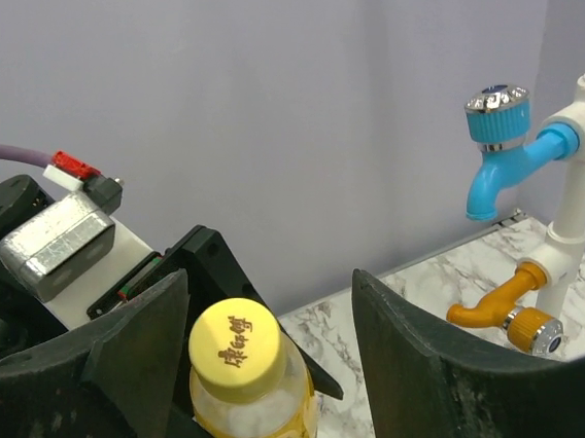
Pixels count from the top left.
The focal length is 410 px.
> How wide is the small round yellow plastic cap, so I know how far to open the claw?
2.8 cm
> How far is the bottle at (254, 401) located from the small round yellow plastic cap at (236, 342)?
2.1 cm
